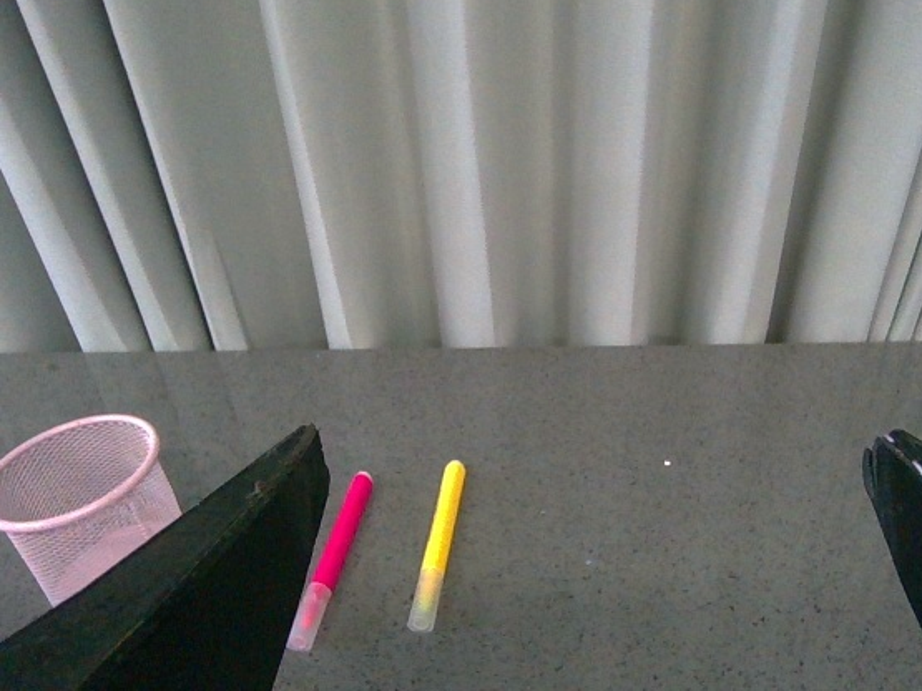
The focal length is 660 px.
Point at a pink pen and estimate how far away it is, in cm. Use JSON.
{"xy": [326, 575], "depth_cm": 40.9}
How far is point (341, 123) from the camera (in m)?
0.57
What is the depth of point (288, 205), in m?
0.64
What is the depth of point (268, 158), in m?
0.61
